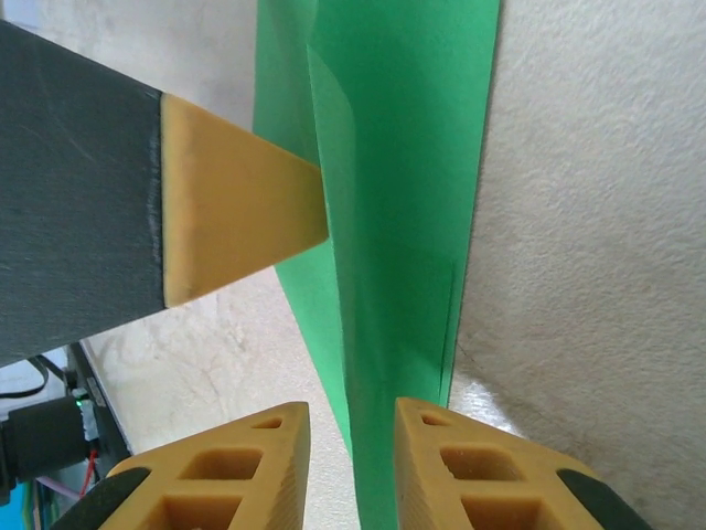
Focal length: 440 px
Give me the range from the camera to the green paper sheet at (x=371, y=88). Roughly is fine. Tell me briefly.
5 inches from the camera.

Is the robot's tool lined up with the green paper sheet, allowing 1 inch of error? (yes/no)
No.

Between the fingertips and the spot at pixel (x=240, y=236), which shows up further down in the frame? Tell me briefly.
The fingertips are further down in the frame.

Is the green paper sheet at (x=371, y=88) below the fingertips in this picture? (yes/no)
No.

